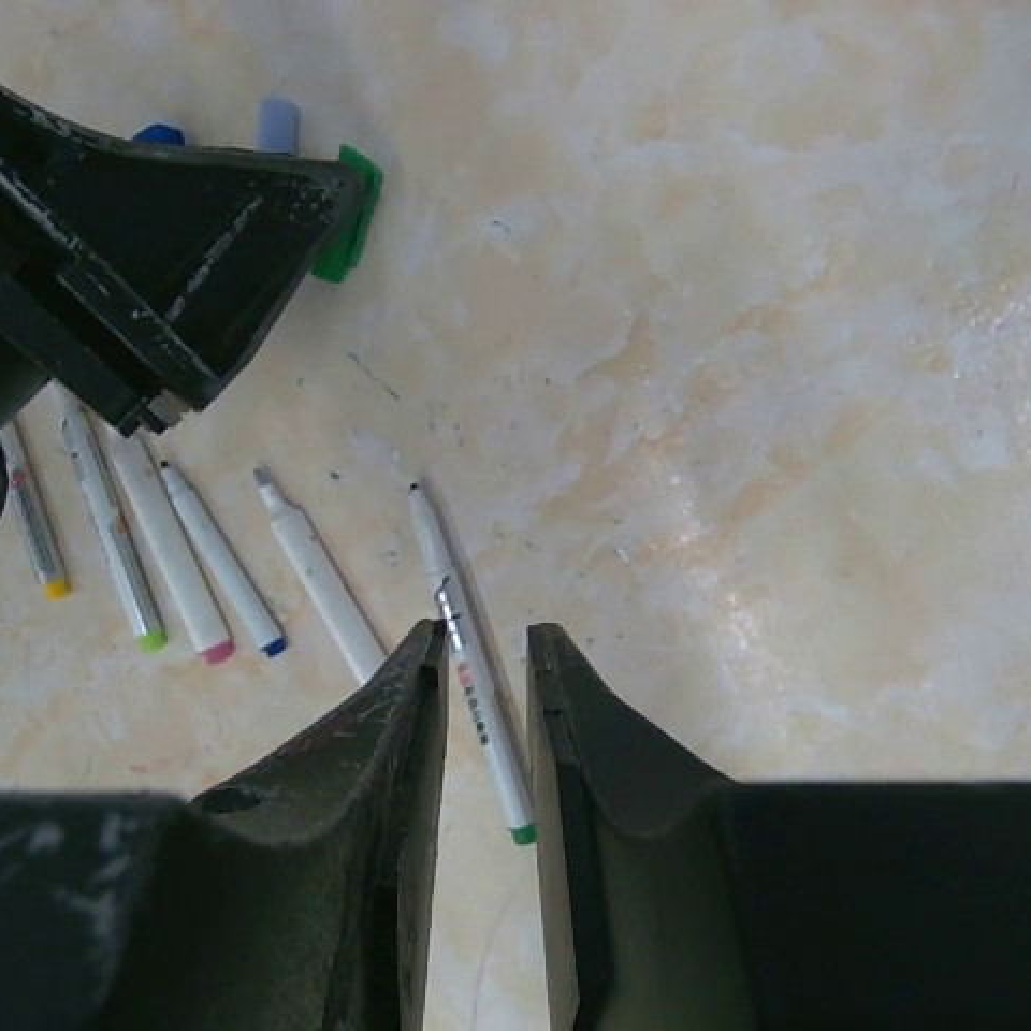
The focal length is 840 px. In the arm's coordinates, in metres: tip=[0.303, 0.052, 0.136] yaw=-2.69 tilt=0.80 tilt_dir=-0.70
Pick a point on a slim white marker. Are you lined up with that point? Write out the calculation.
Slim white marker: at (207, 542)
Where the gripper would land if it went straight down: (650, 530)
Gap right in the image ~ -0.167 m
Gap up in the image ~ -0.015 m
Image right, in the arm's axes = (cos(yaw), sin(yaw)) = (cos(-2.69), sin(-2.69)) = (-0.900, -0.436)
Image up, in the arm's axes = (-sin(yaw), cos(yaw)) = (0.436, -0.900)
Move = gap right * image right + gap up * image up = -0.167 * (-0.900, -0.436) + (-0.015) * (0.436, -0.900) = (0.144, 0.086) m
New position = tip + move = (0.303, 0.052) + (0.144, 0.086) = (0.447, 0.138) m
Distance to move = sqrt(0.144**2 + 0.086**2) = 0.168 m
Lined up (within 0.02 m)? 0.168 >= 0.02, so no
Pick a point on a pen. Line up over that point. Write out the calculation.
Pen: at (471, 660)
Where the gripper would land if it went straight down: (650, 530)
Gap right in the image ~ -0.061 m
Gap up in the image ~ -0.050 m
Image right, in the arm's axes = (cos(yaw), sin(yaw)) = (cos(-2.69), sin(-2.69)) = (-0.900, -0.436)
Image up, in the arm's axes = (-sin(yaw), cos(yaw)) = (0.436, -0.900)
Move = gap right * image right + gap up * image up = -0.061 * (-0.900, -0.436) + (-0.050) * (0.436, -0.900) = (0.033, 0.072) m
New position = tip + move = (0.303, 0.052) + (0.033, 0.072) = (0.336, 0.124) m
Distance to move = sqrt(0.033**2 + 0.072**2) = 0.079 m
Lined up before the move (within 0.02 m)? 0.079 >= 0.02, so no
